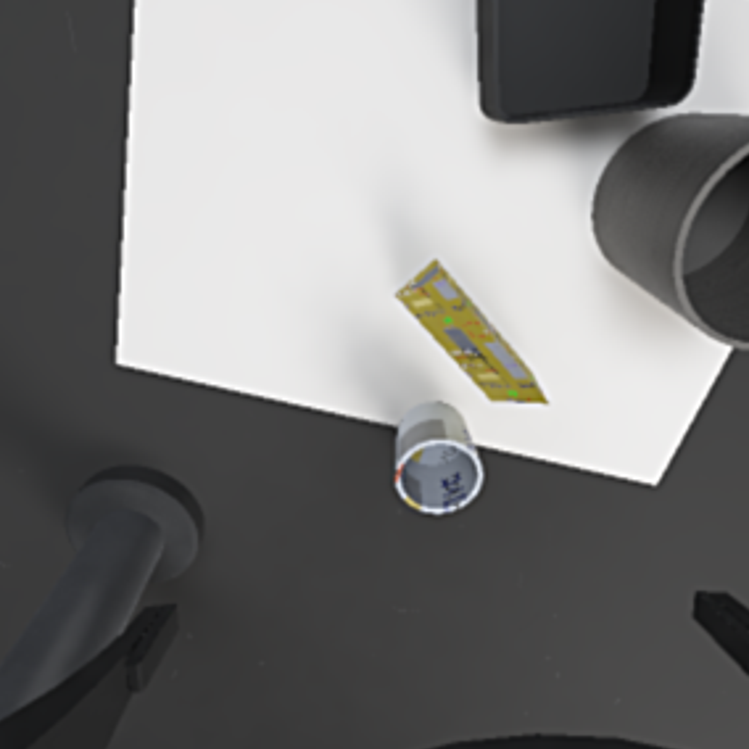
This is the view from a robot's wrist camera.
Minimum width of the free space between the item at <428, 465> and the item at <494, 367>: 1.9 cm
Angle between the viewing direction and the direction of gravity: 23°
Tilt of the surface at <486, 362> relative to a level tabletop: 56°
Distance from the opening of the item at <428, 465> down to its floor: 4.7 cm
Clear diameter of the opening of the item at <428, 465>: 4.5 cm
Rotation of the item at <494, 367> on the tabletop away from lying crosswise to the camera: 48°
